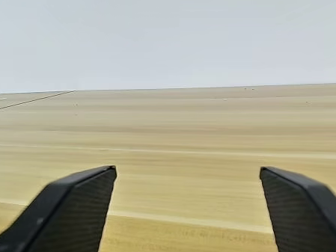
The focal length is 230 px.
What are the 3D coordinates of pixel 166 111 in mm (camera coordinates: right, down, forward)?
(-2, -27, 444)

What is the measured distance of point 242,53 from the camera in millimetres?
529

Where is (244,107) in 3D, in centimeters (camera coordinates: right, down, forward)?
(14.7, -3.5, 42.5)

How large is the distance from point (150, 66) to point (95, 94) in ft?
0.582

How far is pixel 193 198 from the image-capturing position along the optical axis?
19.5cm

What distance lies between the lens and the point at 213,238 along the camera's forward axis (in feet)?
0.497

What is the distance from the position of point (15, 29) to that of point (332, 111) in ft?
2.533

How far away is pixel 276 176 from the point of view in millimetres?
81

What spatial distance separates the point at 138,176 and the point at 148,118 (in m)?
0.185

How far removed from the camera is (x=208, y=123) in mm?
362

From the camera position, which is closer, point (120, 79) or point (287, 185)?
point (287, 185)

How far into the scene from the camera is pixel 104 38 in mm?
599

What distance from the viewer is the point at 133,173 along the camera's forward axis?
9.62 inches

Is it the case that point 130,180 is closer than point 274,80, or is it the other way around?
point 130,180

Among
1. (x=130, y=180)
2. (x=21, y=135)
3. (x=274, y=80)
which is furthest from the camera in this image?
(x=274, y=80)

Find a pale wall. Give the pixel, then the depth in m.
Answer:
[180, 20], 0.537 m

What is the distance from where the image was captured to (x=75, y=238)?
0.223 ft

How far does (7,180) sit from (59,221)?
24.5cm
